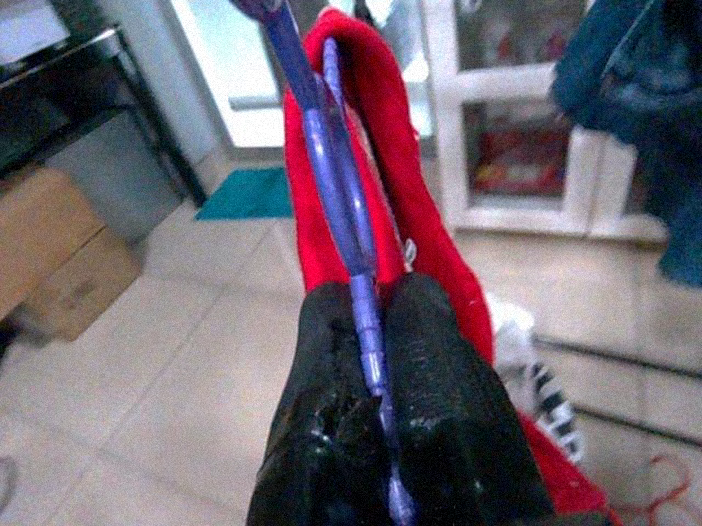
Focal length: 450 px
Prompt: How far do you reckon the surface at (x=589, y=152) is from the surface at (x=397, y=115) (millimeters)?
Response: 934 mm

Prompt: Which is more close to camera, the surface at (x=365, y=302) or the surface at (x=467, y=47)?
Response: the surface at (x=365, y=302)

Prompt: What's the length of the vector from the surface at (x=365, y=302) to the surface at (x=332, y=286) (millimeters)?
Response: 12 mm

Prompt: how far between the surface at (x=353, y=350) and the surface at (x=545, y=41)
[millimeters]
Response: 1026 mm

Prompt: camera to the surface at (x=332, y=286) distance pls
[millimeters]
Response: 87 mm

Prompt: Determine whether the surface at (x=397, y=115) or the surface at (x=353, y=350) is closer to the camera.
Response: the surface at (x=353, y=350)

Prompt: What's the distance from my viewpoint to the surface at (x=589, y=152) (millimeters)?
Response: 915 mm

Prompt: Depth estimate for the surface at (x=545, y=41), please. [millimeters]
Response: 901 mm

